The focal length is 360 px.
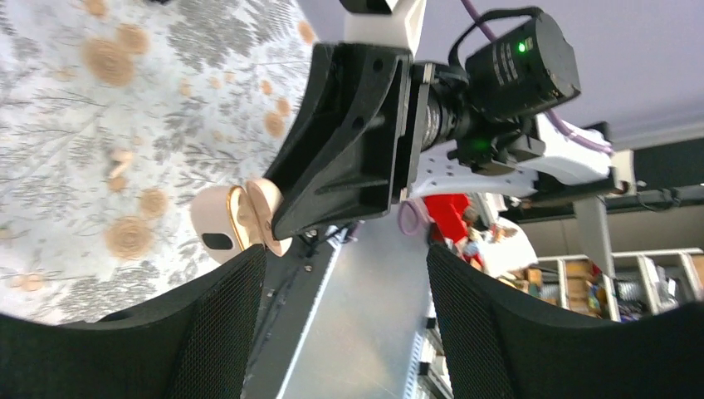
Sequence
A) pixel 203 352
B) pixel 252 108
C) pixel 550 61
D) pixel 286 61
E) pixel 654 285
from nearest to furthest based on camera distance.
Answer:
pixel 203 352, pixel 550 61, pixel 252 108, pixel 286 61, pixel 654 285

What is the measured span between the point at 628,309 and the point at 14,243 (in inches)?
172.25

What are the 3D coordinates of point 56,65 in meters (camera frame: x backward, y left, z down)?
(-0.308, 0.259, -0.120)

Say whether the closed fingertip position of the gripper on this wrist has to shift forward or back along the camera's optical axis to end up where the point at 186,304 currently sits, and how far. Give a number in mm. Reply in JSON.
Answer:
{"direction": "back", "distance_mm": 67}

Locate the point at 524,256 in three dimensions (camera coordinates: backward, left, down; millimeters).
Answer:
(-3382, -1624, 506)

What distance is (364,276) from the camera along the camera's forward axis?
66.3 cm

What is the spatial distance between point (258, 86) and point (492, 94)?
367mm

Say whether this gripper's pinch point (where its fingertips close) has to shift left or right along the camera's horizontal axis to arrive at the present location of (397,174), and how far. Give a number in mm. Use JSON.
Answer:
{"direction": "right", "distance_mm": 31}

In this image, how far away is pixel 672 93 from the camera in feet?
2.05

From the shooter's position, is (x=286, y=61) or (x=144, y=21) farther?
(x=286, y=61)

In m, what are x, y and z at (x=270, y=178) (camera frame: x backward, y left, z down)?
(-0.218, 0.051, -0.015)

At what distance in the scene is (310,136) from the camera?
0.752ft

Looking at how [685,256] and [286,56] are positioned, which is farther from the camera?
[685,256]

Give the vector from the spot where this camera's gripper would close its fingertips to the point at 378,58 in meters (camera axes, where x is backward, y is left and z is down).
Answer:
(-0.047, -0.016, -0.099)

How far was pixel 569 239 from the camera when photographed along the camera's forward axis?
4.16 m

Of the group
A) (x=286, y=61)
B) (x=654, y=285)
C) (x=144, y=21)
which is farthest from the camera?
(x=654, y=285)

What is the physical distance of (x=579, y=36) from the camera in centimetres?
59.5

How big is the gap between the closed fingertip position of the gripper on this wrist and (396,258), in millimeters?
647

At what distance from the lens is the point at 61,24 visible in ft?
1.03

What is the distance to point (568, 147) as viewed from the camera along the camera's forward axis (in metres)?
0.38

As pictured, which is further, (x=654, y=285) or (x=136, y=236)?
(x=654, y=285)

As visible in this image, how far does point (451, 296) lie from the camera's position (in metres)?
0.11

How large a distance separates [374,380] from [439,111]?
53.9cm

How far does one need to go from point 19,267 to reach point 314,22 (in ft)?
1.91

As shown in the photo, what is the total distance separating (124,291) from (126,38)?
9.96 inches

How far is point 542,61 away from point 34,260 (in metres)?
0.39

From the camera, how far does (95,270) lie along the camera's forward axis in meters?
0.31
